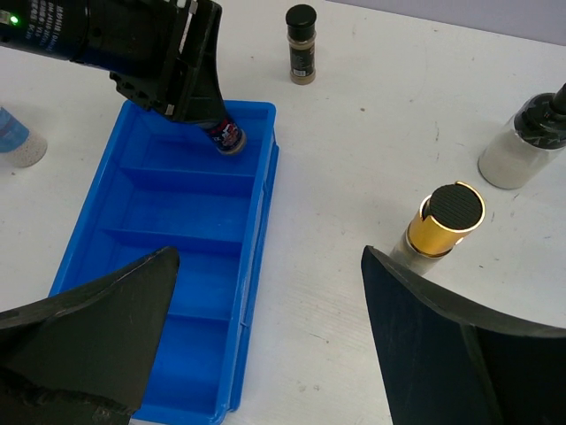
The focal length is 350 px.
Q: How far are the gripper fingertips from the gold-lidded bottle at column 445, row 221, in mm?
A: Around 163 millimeters.
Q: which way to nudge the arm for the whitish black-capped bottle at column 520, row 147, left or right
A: Right.
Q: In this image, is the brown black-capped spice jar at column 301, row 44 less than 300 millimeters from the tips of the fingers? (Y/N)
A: N.
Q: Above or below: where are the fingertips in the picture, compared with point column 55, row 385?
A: Above.
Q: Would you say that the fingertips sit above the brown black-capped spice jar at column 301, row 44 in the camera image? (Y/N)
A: N.
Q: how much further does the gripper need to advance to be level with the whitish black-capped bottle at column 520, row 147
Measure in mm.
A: Around 222 millimeters.
